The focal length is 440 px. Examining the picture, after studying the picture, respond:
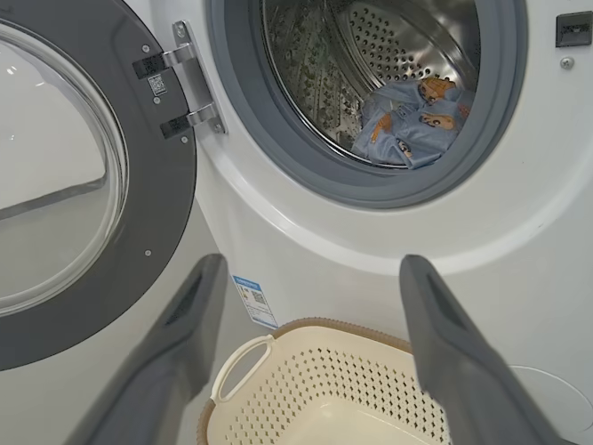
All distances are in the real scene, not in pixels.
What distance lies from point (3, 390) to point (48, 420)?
163 mm

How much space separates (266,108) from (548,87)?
0.946 ft

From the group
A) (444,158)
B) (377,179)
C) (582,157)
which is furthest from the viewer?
(377,179)

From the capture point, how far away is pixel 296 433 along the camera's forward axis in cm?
56.9

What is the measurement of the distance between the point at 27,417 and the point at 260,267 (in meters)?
0.47

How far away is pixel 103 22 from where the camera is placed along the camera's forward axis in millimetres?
405

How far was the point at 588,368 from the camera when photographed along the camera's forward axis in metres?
0.38

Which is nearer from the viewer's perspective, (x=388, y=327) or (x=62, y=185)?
(x=62, y=185)

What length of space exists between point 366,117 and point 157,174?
0.26m

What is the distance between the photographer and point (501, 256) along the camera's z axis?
373 mm

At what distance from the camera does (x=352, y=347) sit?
54.1cm

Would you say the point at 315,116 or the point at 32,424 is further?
the point at 32,424

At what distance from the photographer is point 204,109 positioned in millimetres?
499

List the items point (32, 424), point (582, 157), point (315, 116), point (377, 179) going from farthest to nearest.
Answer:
1. point (32, 424)
2. point (315, 116)
3. point (377, 179)
4. point (582, 157)

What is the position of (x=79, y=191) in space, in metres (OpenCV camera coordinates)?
(-0.222, -0.031, 0.443)

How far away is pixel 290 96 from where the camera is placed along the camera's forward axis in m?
0.52

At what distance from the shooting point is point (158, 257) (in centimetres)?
52.1

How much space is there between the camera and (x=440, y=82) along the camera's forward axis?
1.619 feet

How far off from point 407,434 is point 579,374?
0.21m

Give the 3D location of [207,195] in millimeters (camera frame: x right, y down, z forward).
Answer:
(-124, -37, 605)

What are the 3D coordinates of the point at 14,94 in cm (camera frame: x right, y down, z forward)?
(-25.5, -11.5, 38.2)

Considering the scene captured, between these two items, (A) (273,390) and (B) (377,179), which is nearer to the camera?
(B) (377,179)

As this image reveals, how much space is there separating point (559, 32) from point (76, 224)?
45.5cm
